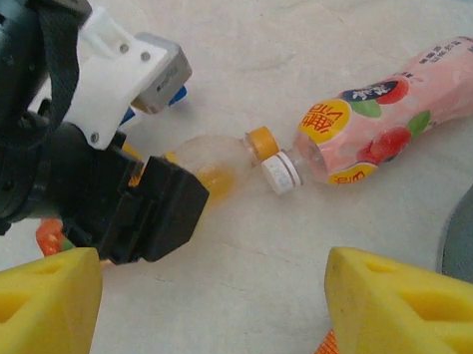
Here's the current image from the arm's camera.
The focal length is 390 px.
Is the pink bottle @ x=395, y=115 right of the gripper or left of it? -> Easy: right.
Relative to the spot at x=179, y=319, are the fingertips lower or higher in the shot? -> In the shot, the fingertips appear higher than the spot at x=179, y=319.
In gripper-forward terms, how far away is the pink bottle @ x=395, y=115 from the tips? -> Around 199 mm to go.
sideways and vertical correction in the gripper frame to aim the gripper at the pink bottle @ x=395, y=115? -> You'd move 140 mm to the right and 53 mm down.
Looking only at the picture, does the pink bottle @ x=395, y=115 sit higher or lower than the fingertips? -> In the picture, the pink bottle @ x=395, y=115 appears higher than the fingertips.
